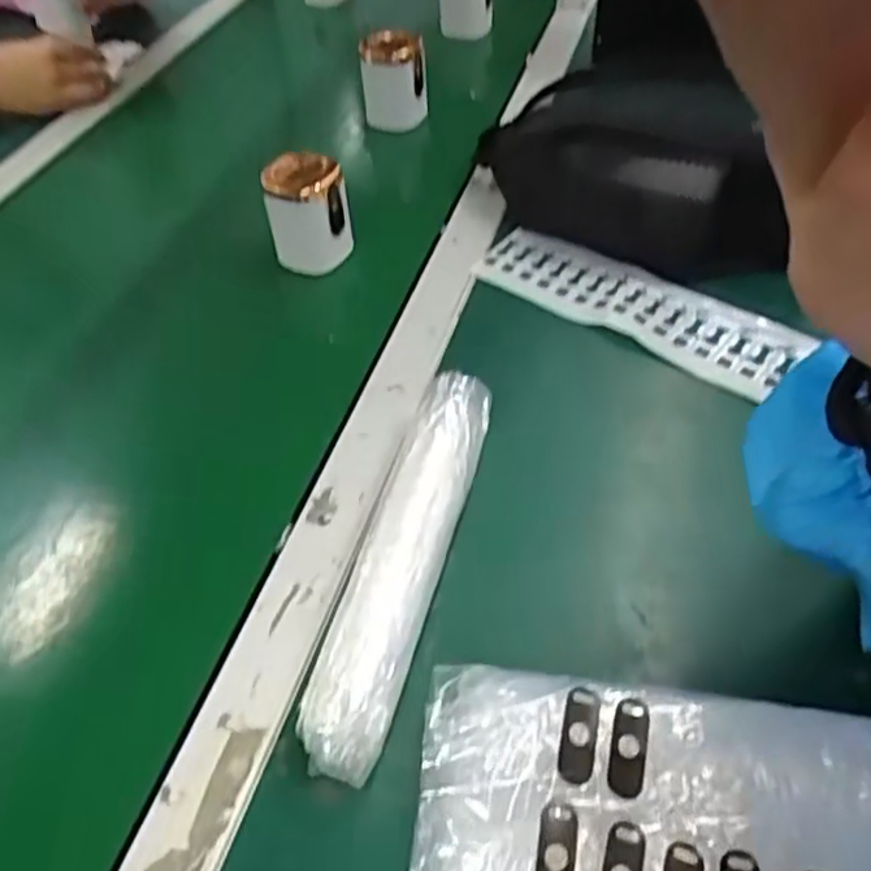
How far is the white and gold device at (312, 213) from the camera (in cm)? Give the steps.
Edges: (296, 151), (317, 276)
True size ≈ 10.0 cm
Apparent size = √((317 − 296)² + (276 − 151)²) = 127 px
Focal length ≈ 800 px
Distance = focal length × true size / apparent size = 800 × 10.0 / 127 = 63.0 cm
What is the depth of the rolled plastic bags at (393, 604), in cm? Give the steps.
Edges: (459, 371), (325, 775)
True size ≈ 22.0 cm
Apparent size = √((459 − 325)² + (775 − 371)²) = 426 px
Distance = focal length × true size / apparent size = 800 × 22.0 / 426 = 41.3 cm
